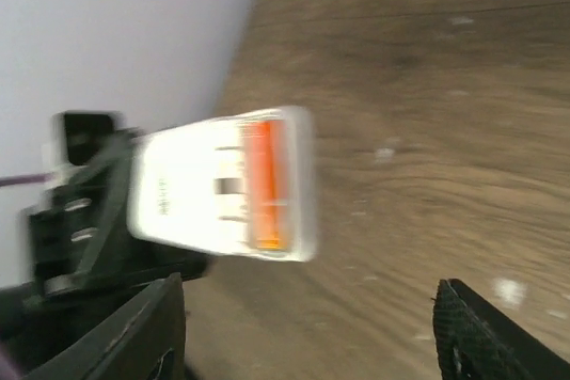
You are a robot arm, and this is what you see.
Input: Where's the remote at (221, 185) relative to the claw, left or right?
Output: Left
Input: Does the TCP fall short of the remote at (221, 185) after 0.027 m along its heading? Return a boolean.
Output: True
